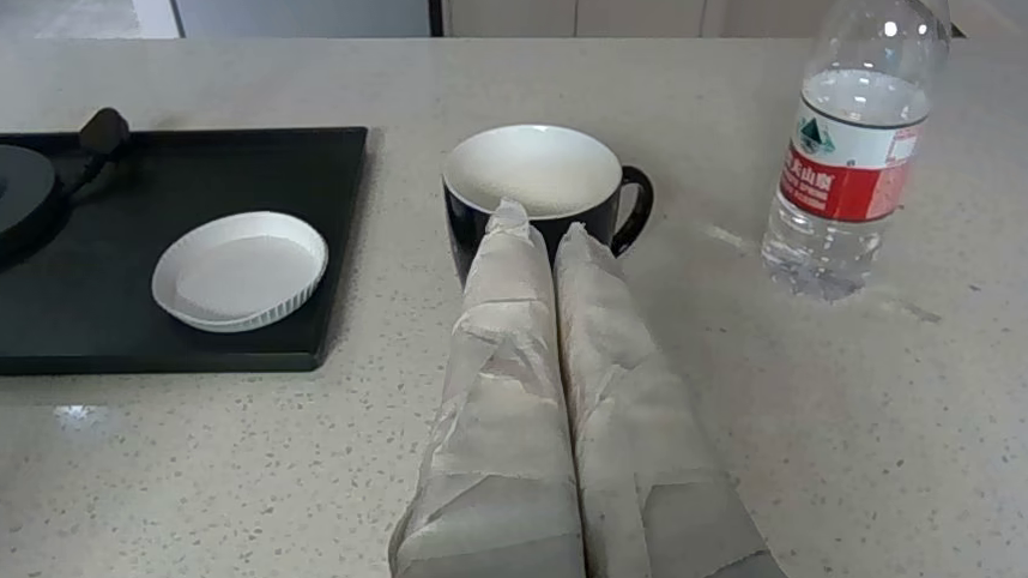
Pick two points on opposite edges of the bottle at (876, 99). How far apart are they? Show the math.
Real size ≈ 5.9 cm
Endpoints: (803, 76), (928, 116)
Size in pixels = sqrt((928 - 803)^2 + (116 - 76)^2) = 131 px
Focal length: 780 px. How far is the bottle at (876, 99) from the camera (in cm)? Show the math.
Distance = focal length * real size / size in pixels = 780 * 5.9 / 131 = 35.1 cm
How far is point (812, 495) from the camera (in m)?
0.358
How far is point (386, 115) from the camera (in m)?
0.606
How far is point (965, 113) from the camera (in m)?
0.596
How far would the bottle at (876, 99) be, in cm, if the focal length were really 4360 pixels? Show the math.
Distance = focal length * real size / size in pixels = 4360 * 5.9 / 131 = 196.4 cm
